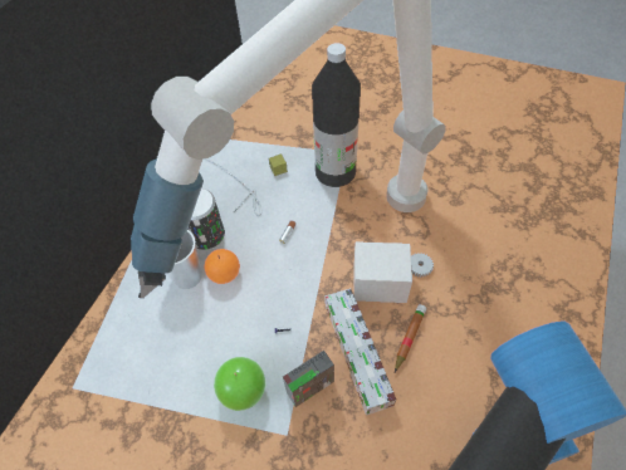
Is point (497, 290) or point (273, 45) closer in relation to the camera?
point (273, 45)

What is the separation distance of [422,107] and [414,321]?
0.358 meters

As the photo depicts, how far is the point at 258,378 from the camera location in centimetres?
77.7

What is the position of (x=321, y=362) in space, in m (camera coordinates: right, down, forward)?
(0.012, 0.193, 0.766)

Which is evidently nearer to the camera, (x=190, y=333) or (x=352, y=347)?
(x=352, y=347)

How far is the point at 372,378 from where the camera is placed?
0.795 m

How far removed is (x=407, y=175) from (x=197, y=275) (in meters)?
0.434

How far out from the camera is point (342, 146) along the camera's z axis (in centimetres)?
95.7

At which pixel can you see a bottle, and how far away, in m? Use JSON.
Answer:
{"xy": [336, 120], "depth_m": 0.898}

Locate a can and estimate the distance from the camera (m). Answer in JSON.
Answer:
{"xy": [206, 223], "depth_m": 0.912}

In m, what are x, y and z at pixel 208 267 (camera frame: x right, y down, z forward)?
(-0.190, 0.058, 0.902)

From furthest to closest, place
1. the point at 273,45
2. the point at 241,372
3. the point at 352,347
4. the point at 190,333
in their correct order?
the point at 190,333, the point at 352,347, the point at 241,372, the point at 273,45

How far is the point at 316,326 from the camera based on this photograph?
889mm

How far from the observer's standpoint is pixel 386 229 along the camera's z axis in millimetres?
997

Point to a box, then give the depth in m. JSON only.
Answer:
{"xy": [360, 352], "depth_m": 0.819}

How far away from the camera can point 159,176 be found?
0.536m

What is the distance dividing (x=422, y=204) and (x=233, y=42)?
2.832ft

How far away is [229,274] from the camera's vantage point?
90.2cm

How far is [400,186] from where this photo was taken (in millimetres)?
985

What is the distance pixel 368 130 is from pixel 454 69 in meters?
0.302
